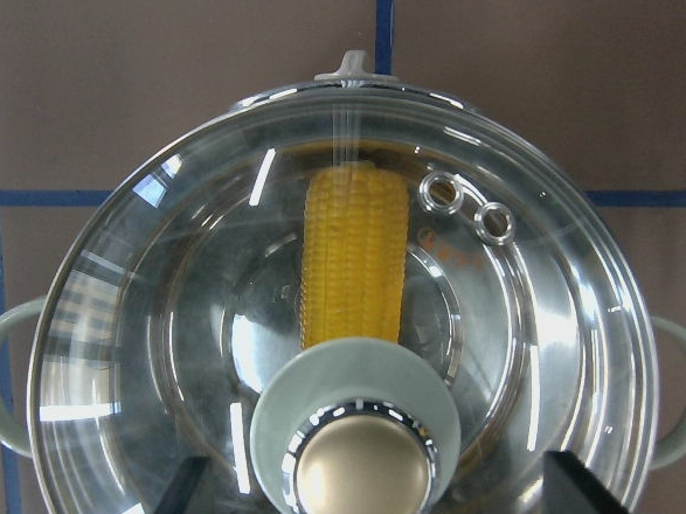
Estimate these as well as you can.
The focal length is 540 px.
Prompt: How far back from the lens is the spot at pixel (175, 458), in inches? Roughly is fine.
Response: 10 in.

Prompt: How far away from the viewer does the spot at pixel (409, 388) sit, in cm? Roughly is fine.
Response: 17 cm.

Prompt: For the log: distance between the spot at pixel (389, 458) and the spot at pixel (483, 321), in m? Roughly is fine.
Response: 0.16 m.

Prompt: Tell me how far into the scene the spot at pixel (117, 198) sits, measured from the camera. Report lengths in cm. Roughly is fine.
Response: 20 cm.

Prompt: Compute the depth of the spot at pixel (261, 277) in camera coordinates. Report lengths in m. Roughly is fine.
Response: 0.30 m.

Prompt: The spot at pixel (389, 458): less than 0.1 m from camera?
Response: No.

